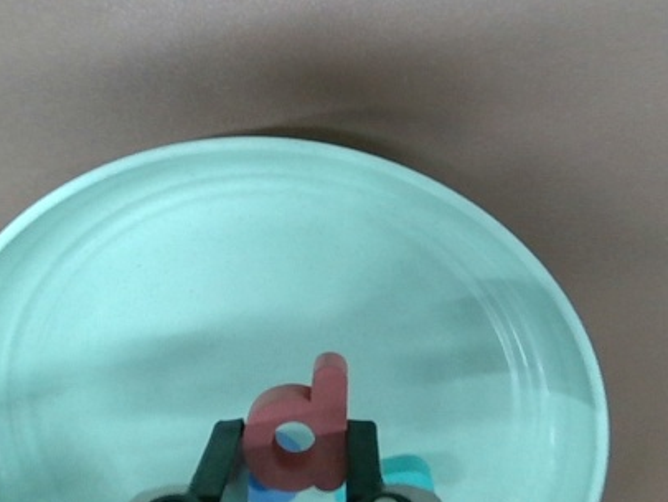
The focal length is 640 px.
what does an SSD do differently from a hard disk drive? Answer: An SSD stores data in flash memory with no moving parts, while a hard disk drive uses spinning magnetic platters.
camera-to-surface at (243, 415) minus camera-to-surface at (259, 116) (mm)? Answer: 29 millimetres
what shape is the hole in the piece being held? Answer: The hole is round.
How much is the distance from the green plate at (131, 306) to the surface at (259, 116) (mm)? Answer: 69 millimetres
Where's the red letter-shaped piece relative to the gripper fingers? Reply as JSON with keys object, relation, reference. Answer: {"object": "red letter-shaped piece", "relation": "between", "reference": "gripper fingers"}
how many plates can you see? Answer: There is one plate.
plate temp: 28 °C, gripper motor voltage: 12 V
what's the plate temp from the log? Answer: 28 °C
